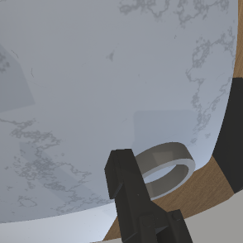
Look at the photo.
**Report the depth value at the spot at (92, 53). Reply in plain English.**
About 12.5 cm from the camera.

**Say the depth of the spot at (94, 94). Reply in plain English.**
14.7 cm.

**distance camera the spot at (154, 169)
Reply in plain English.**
That's 20.6 cm.

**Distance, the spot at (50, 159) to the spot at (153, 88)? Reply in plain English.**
Straight line: 11.4 cm.

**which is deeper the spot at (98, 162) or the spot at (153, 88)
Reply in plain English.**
I think the spot at (98, 162).

